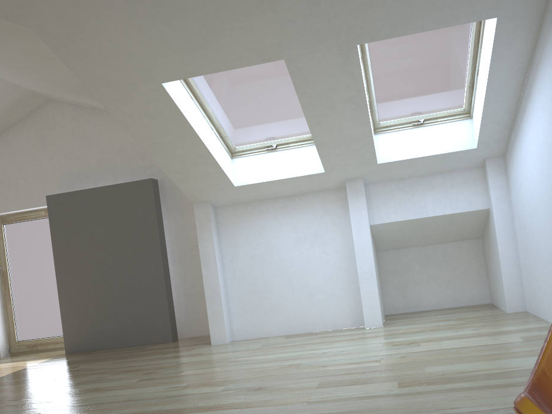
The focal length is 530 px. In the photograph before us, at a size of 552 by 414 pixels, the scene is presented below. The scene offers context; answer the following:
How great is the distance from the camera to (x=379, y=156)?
5.84 meters

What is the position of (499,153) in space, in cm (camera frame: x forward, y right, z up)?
(573, 243, 58)

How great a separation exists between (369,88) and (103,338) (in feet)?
16.2

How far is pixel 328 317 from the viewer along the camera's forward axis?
20.5 ft

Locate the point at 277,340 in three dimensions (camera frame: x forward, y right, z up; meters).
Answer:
(5.99, 0.02, -1.52)

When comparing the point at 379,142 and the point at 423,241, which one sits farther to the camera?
the point at 423,241

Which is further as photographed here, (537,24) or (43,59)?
(43,59)

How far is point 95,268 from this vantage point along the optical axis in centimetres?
754

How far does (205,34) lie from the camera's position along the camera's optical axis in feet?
13.5

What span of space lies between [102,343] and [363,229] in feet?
13.2

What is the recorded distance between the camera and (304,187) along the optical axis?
247 inches

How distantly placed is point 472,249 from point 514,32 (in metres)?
3.26

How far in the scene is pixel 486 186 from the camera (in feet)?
19.5

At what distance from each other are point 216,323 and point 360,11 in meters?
3.94

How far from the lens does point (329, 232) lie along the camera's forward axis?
6.30 meters

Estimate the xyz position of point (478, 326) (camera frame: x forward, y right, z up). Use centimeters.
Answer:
(508, 199, -117)

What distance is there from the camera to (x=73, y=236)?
25.1 feet

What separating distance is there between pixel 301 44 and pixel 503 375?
2798 mm

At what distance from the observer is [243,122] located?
5.76 m

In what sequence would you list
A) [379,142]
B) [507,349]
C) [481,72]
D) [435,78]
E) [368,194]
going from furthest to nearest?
1. [368,194]
2. [379,142]
3. [435,78]
4. [481,72]
5. [507,349]

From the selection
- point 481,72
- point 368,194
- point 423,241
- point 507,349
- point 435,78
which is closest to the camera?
point 507,349

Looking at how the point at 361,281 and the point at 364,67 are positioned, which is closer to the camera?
the point at 364,67

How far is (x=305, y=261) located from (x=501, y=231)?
7.37 ft
